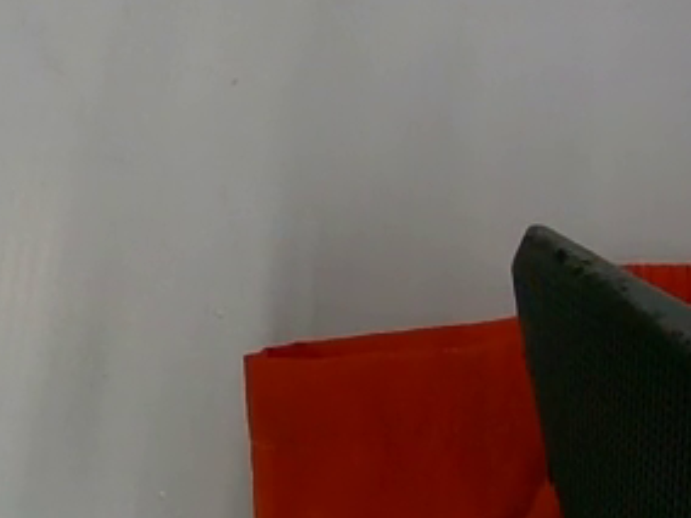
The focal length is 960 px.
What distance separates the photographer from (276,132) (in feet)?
1.006

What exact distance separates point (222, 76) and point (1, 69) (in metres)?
0.084

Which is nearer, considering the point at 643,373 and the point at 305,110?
the point at 643,373

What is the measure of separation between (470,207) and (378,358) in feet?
0.213

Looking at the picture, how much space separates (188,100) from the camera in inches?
12.45

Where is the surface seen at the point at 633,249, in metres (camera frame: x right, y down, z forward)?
(0.076, -0.004, 0.268)

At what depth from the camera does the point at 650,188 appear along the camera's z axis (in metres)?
0.273

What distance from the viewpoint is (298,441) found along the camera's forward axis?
0.235m

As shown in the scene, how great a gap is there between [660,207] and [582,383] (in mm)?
157

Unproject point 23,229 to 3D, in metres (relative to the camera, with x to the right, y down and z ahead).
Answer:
(-0.107, -0.011, 0.309)

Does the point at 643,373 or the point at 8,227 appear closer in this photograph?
the point at 643,373

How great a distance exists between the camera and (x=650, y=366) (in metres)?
0.107

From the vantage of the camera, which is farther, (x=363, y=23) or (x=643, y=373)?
(x=363, y=23)

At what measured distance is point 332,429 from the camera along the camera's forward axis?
23.6 cm

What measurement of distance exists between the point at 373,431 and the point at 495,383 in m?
0.032

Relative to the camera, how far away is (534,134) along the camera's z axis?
28.6 cm

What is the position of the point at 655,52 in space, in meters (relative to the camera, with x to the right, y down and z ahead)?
(0.089, -0.061, 0.288)

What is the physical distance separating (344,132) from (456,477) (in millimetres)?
115

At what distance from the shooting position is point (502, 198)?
0.282 meters

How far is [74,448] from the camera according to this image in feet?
0.933

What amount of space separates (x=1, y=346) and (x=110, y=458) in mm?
53
